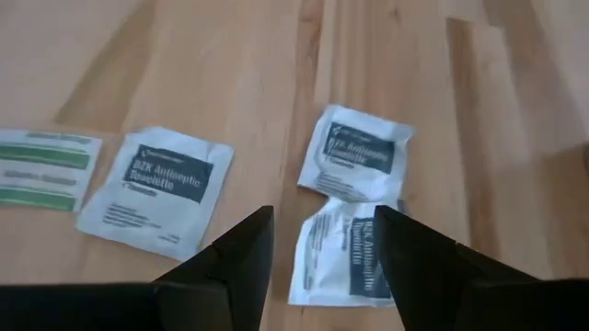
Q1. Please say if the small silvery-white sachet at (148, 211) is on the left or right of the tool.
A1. left

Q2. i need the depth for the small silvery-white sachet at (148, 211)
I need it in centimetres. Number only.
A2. 13.0

